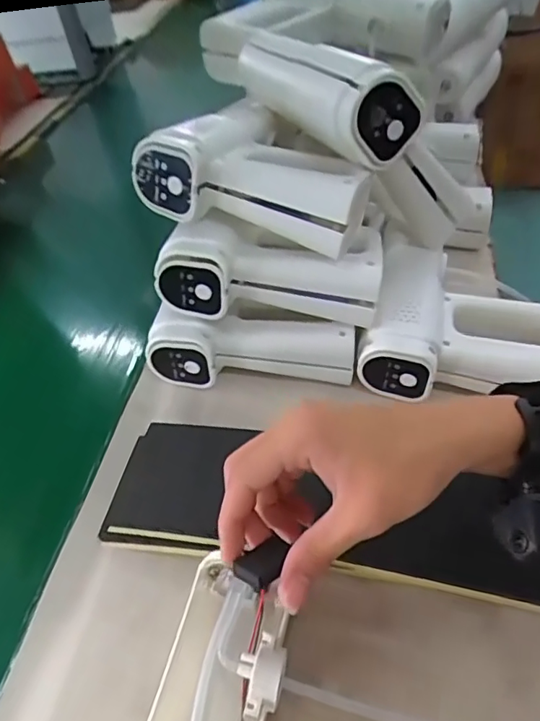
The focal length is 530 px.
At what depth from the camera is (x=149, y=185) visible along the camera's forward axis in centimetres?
42.0

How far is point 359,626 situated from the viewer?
332 millimetres

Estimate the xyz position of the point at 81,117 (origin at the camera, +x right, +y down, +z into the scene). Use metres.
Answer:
(-0.404, -0.520, 1.139)

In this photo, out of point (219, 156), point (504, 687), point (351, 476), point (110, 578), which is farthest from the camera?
point (219, 156)

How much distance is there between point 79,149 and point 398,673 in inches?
47.30

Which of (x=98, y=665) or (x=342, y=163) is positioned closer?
(x=98, y=665)

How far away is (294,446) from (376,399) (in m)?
0.212

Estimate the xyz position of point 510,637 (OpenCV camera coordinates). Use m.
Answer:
(0.143, 0.165, 0.318)

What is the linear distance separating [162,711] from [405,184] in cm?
40.7

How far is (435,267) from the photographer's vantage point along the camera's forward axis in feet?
1.738

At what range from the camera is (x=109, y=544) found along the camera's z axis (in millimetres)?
385

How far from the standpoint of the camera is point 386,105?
1.225ft

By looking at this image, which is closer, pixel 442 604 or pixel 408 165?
pixel 442 604

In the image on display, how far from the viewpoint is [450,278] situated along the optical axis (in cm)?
54.2

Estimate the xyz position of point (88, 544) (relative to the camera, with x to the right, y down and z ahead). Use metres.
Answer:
(-0.131, 0.133, 0.385)

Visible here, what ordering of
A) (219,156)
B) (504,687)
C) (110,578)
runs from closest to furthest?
(504,687) → (110,578) → (219,156)

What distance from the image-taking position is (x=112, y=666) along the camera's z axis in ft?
1.062

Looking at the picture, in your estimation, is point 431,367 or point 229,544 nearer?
point 229,544

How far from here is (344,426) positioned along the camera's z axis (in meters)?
0.269

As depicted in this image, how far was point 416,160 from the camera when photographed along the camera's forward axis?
427mm

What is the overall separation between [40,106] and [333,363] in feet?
3.104

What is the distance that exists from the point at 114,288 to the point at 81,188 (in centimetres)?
30.8

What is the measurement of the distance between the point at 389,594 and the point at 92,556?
0.207m
